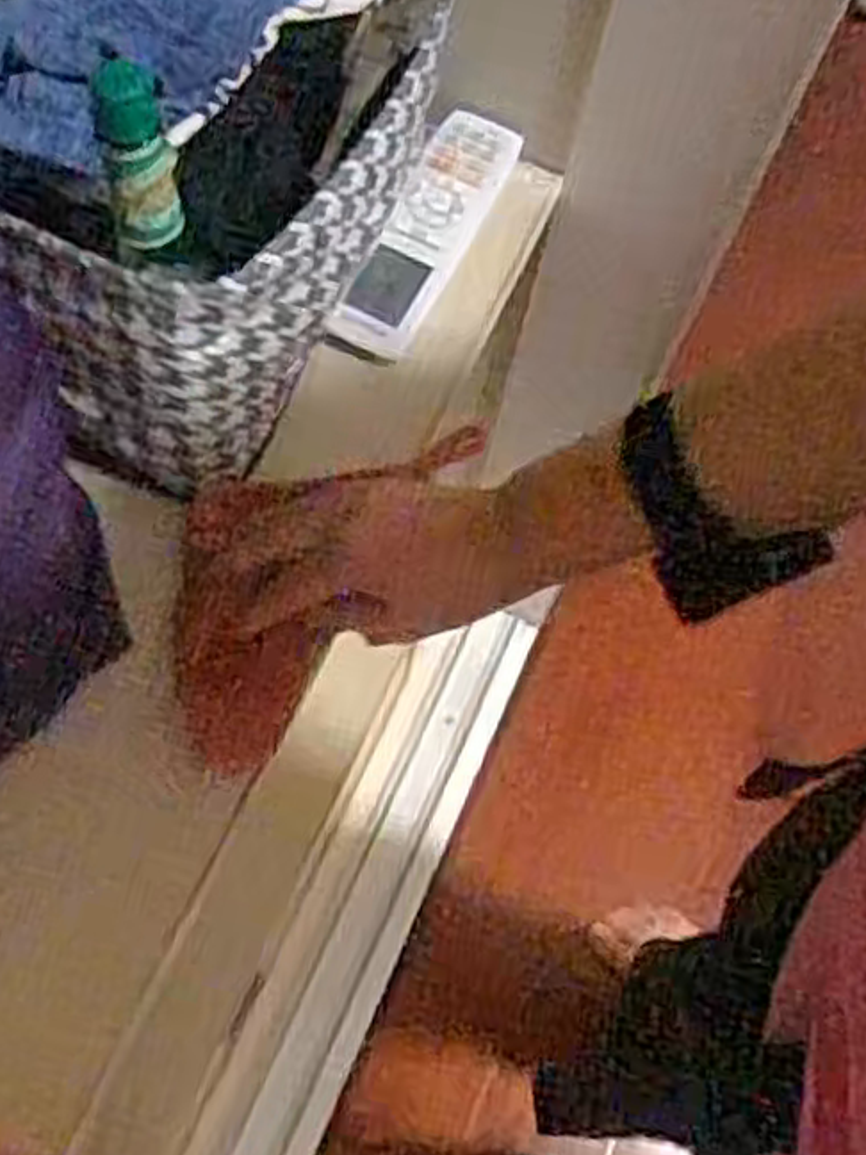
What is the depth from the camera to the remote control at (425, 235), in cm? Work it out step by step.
Edge pixels: (490, 121), (359, 355)
Physical size parallel to the image plane ≈ 15.1 cm
Size in the image = √((490 − 359)² + (355 − 121)²) = 268 px
Focal length ≈ 1220 px
Depth = focal length × physical size ÷ size in the image = 1220 × 15.1 ÷ 268 = 68.7 cm
